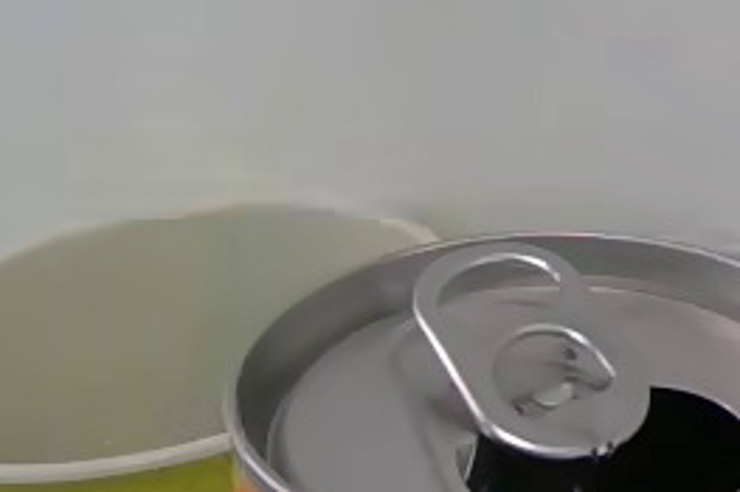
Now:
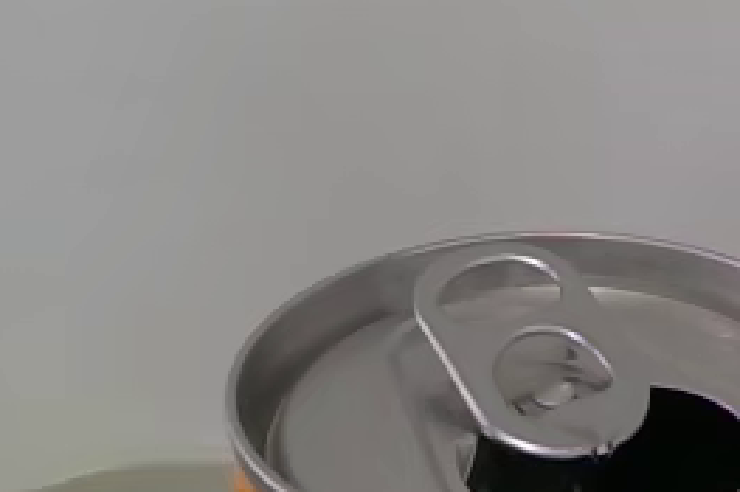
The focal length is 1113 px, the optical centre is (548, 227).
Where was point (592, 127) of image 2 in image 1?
out of view
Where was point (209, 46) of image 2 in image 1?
out of view
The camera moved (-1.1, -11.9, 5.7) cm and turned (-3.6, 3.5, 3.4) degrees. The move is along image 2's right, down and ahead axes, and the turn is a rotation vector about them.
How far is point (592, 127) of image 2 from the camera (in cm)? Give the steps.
In image 1: out of view, so can't triangulate
Depth ≈ 30.9 cm
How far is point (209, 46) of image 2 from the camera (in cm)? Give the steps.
In image 1: out of view, so can't triangulate
Depth ≈ 33.4 cm
